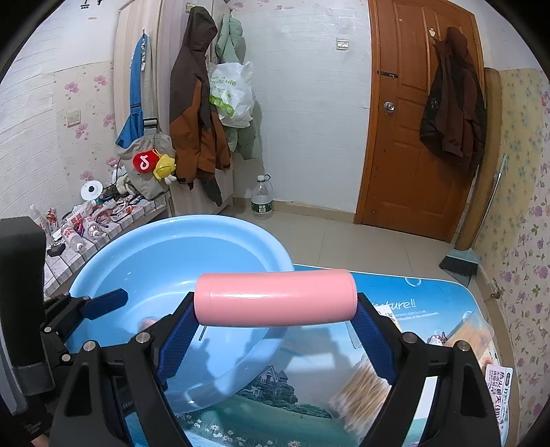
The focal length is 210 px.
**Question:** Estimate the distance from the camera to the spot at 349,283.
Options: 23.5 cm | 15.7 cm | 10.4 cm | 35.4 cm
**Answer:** 10.4 cm

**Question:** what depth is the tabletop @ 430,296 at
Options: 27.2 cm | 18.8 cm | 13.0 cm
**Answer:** 27.2 cm

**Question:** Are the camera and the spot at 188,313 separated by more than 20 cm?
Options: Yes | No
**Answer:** No

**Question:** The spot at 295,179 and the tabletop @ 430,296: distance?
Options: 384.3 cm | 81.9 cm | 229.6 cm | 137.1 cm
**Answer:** 137.1 cm

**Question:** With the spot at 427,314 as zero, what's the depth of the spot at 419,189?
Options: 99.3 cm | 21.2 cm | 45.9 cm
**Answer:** 99.3 cm

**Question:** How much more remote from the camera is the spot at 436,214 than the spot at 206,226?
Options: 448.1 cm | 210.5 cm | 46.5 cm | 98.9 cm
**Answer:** 98.9 cm

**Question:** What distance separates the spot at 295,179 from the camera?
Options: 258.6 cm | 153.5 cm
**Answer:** 153.5 cm

